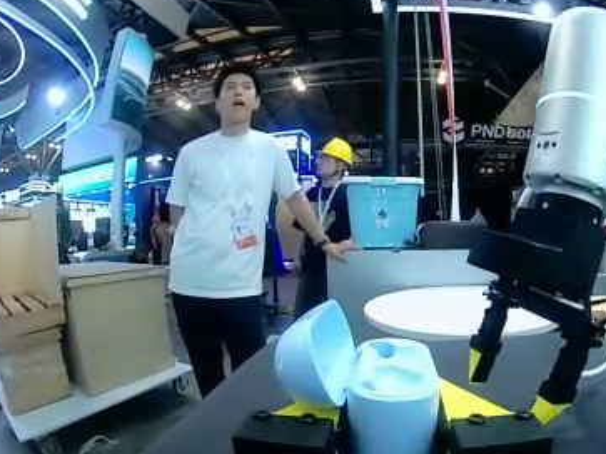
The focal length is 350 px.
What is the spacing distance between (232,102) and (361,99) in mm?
5304

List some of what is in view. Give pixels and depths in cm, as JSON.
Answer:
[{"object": "case", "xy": [381, 408], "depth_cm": 7.7}]

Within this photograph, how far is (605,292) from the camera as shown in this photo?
5.375ft

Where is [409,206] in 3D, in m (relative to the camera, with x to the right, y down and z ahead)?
(0.460, -0.093, 1.474)

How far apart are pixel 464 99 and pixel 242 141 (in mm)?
4796

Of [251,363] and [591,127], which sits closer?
[591,127]

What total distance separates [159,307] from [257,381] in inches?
52.64

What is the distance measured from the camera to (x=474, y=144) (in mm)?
4746

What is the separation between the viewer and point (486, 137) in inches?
186.16

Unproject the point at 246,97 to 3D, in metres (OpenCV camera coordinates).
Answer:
(-0.223, -0.464, 1.212)

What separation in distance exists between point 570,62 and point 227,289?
115.3 centimetres

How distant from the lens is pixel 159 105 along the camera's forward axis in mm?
6366

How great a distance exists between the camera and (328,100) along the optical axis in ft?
20.331

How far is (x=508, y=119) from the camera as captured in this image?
15.083 ft

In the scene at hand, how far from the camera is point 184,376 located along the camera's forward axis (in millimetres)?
1658

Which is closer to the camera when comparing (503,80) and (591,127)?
(591,127)

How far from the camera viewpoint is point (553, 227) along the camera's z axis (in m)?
0.218
